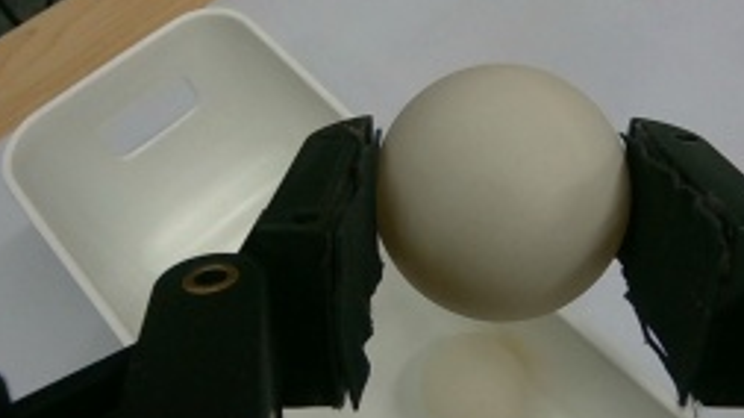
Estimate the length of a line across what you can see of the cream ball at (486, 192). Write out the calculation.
True span ≈ 3.7 cm
Opposite edges: (380, 192), (627, 192)
Apparent span = 627 - 380 = 247 px
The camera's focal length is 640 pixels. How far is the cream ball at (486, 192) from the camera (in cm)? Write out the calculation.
Distance from the camera = focal length · true span / apparent span = 640 · 3.7 / 247 = 9.6 cm
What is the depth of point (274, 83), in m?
0.257
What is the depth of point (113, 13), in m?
0.408
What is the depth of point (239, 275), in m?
0.072
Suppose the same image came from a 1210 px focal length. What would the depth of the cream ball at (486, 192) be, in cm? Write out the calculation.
Distance from the camera = focal length · true span / apparent span = 1210 · 3.7 / 247 = 18.1 cm
